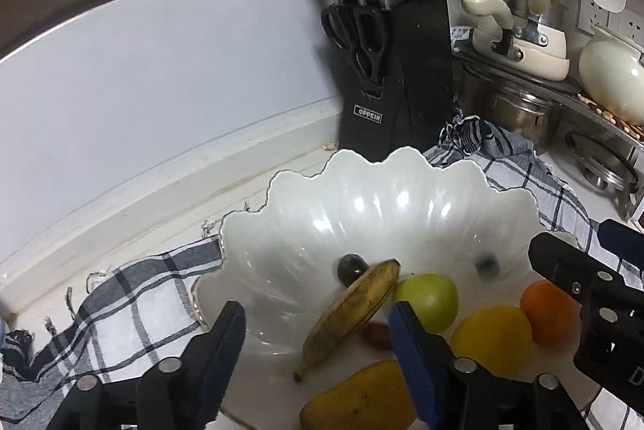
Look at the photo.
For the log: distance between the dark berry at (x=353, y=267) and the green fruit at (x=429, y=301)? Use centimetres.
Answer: 7.1 centimetres
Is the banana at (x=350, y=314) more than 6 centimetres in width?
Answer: No.
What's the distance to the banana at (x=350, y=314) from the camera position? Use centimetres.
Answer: Looks like 19.5 centimetres.
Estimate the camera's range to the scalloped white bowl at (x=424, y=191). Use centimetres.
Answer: The camera is 27.0 centimetres from the scalloped white bowl at (x=424, y=191).
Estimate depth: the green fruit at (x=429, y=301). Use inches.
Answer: Close to 7.3 inches.
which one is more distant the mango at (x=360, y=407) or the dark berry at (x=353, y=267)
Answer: The dark berry is the farther one.
